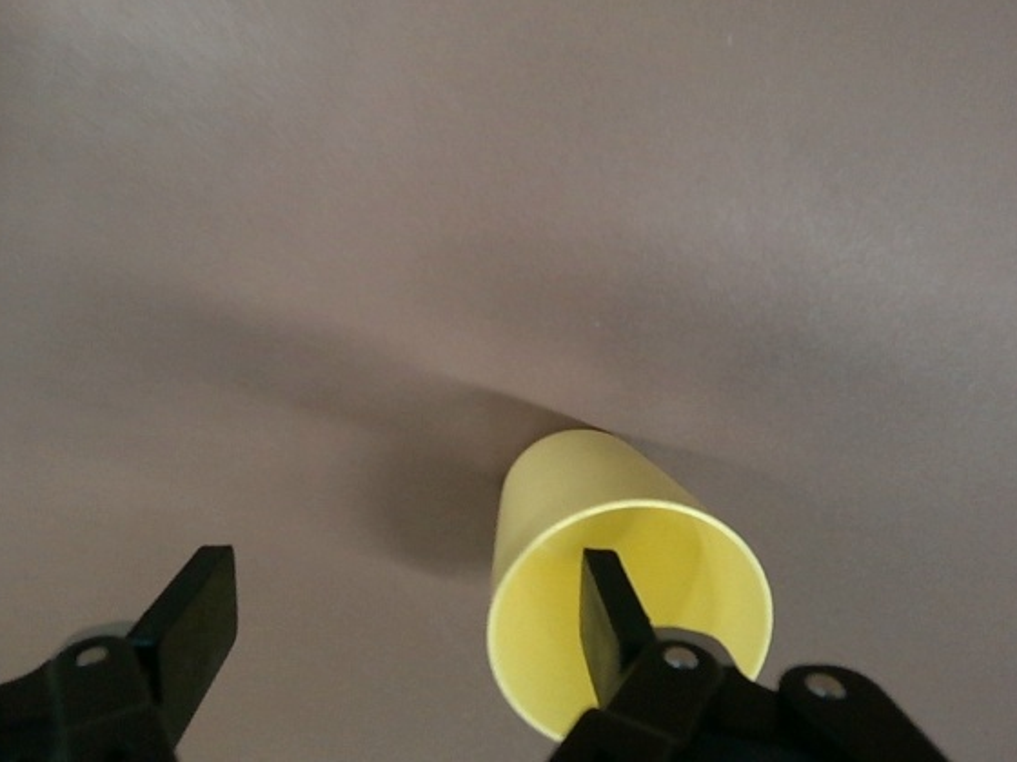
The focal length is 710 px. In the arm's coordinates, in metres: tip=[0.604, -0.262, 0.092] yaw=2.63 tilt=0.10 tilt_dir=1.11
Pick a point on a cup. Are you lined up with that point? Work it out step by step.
Cup: at (591, 499)
Spot straight below the gripper: (420, 458)
Error right in the picture ≈ 0.046 m
Error up in the picture ≈ 0.018 m (measured parallel to the ground, though from here the point appears below the landing spot)
Picture right, in the arm's axes = (cos(yaw), sin(yaw)) = (cos(2.63), sin(2.63)) = (-0.872, 0.490)
Picture up, in the arm's axes = (-sin(yaw), cos(yaw)) = (-0.490, -0.872)
Move = error right × picture right + error up × picture up = 0.046 × (-0.872, 0.490) + 0.018 × (-0.490, -0.872) = (-0.049, 0.007) m
Goal = tip + move = (0.604, -0.262) + (-0.049, 0.007) = (0.555, -0.255) m
Length of the move = √((-0.049)² + 0.007²) = 0.049 m
Lined up (within 0.02 m)? 0.049 ≥ 0.02, so no
